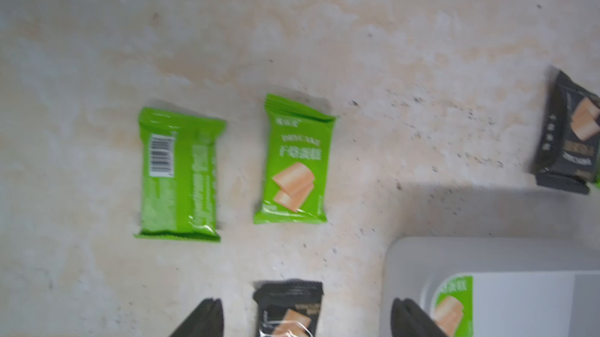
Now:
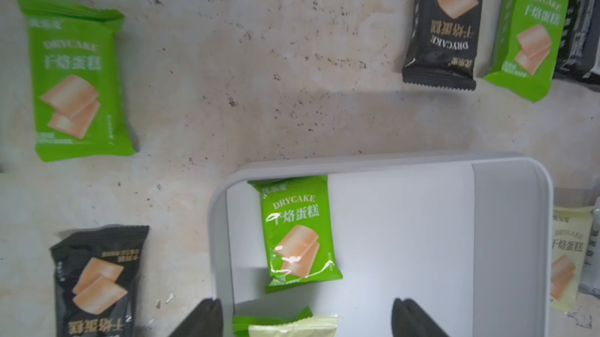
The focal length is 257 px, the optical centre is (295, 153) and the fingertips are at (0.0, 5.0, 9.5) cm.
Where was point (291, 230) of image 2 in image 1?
[444, 299]
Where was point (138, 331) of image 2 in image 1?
out of view
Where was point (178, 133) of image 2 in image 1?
[355, 208]
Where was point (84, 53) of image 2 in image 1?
[309, 146]
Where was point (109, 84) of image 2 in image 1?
[323, 171]
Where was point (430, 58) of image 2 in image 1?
[559, 169]
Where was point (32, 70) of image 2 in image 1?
[267, 155]
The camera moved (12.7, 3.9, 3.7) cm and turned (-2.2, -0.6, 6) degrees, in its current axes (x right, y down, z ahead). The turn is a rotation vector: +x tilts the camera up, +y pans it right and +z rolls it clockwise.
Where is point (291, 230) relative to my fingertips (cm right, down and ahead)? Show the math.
Same point in image 1: (444, 299)
Lens distortion: small
Corrected for the turn = (444, 299) rotated by (2.2, 0.6, -6) degrees = (458, 271)
Parallax in x = 458 - 291 = 167 px
Pixels from centre = 458 - 295 = 163 px
Depth = (focal length · move right - pixels from centre · move ahead) / parallax = (257 · 12.7 - 163 · 3.7) / 167 = (3263.9 - 603.1) / 167 = 2660.8 / 167 = 15.9 cm
Right of the camera ≈ -0.2 cm
Down from the camera ≈ 4.5 cm
From the fingertips = (right, down, depth) - fingertips = (-0.2, 4.5, 15.9) - (0.0, 5.0, 9.5) = (-0.2, -0.5, 6.4) cm
Between the fingers? no
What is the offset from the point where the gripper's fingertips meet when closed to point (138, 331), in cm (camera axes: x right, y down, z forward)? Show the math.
Same point in image 1: out of view, so can't triangulate
Estimated depth ≈ 17.2 cm
Right of the camera ≈ -10.6 cm
Down from the camera ≈ 11.2 cm
From the fingertips = (right, down, depth) - fingertips = (-10.6, 11.2, 17.2) - (0.0, 5.0, 9.5) = (-10.6, 6.2, 7.7) cm
Between the fingers? no
